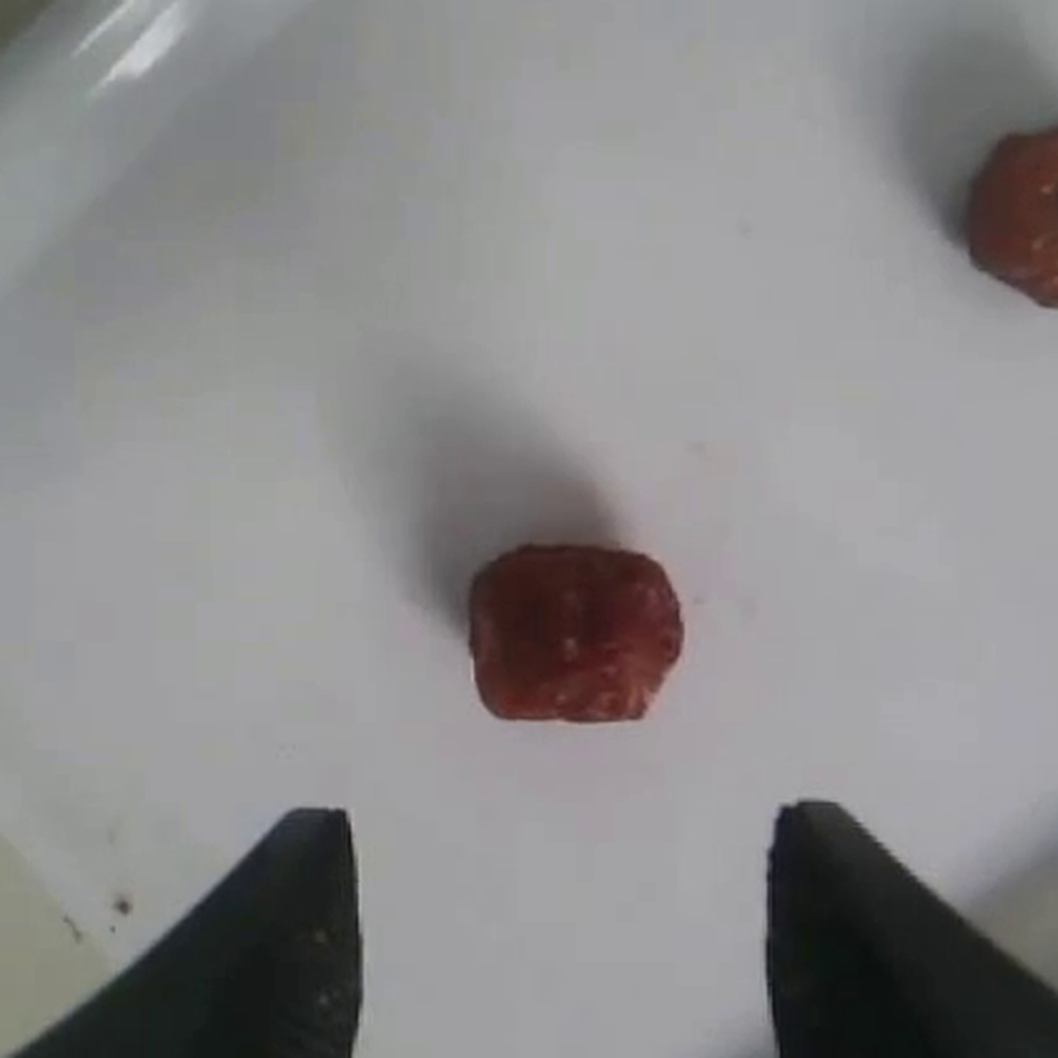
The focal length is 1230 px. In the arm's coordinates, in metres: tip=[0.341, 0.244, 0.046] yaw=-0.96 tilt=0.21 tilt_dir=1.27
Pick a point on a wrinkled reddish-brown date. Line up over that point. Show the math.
Wrinkled reddish-brown date: pixel (575, 628)
Spot straight below the gripper: (601, 743)
Error right in the image: about -0.004 m
Error up in the image: about 0.017 m
Image right, in the arm's axes = (cos(yaw), sin(yaw)) = (cos(-0.96), sin(-0.96)) = (0.574, -0.819)
Image up, in the arm's axes = (-sin(yaw), cos(yaw)) = (0.819, 0.574)
Move = error right * image right + error up * image up = -0.004 * (0.574, -0.819) + 0.017 * (0.819, 0.574) = (0.012, 0.013) m
New position = tip + move = (0.341, 0.244) + (0.012, 0.013) = (0.353, 0.257) m
Distance to move = sqrt(0.012^2 + 0.013^2) = 0.018 m
Lined up already (within 0.02 m)? 0.018 < 0.02, so yes
